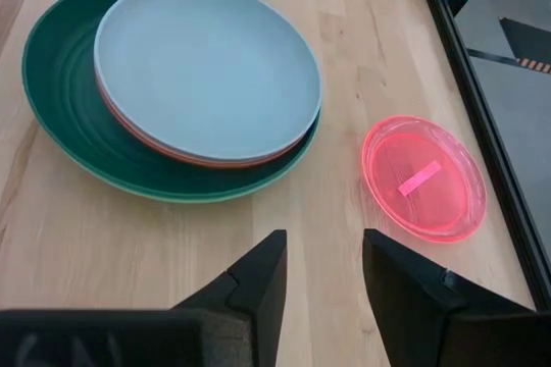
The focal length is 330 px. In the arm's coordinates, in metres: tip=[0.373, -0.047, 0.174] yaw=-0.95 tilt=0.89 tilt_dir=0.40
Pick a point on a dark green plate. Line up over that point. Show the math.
Dark green plate: at (60, 133)
Spot straight below the gripper: (246, 314)
Gap right in the image ≈ -0.150 m
Gap up in the image ≈ 0.112 m
Image right, in the arm's axes = (cos(yaw), sin(yaw)) = (cos(-0.95), sin(-0.95)) = (0.582, -0.813)
Image up, in the arm's axes = (-sin(yaw), cos(yaw)) = (0.813, 0.582)
Move = gap right × image right + gap up × image up = -0.150 × (0.582, -0.813) + 0.112 × (0.813, 0.582) = (0.004, 0.187) m
Goal = tip + move = (0.373, -0.047) + (0.004, 0.187) = (0.377, 0.140) m
Length of the move = √(0.004² + 0.187²) = 0.187 m
Lined up to begin with (within 0.02 m)? 0.187 ≥ 0.02, so no
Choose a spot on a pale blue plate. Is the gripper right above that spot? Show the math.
Pale blue plate: at (208, 75)
Spot straight below the gripper: (246, 314)
Gap right in the image ≈ -0.054 m
Gap up in the image ≈ 0.195 m
Image right, in the arm's axes = (cos(yaw), sin(yaw)) = (cos(-0.95), sin(-0.95)) = (0.582, -0.813)
Image up, in the arm's axes = (-sin(yaw), cos(yaw)) = (0.813, 0.582)
Move = gap right × image right + gap up × image up = -0.054 × (0.582, -0.813) + 0.195 × (0.813, 0.582) = (0.127, 0.157) m
Goal = tip + move = (0.373, -0.047) + (0.127, 0.157) = (0.500, 0.110) m
Length of the move = √(0.127² + 0.157²) = 0.202 m
Lined up (within 0.02 m)? 0.202 ≥ 0.02, so no
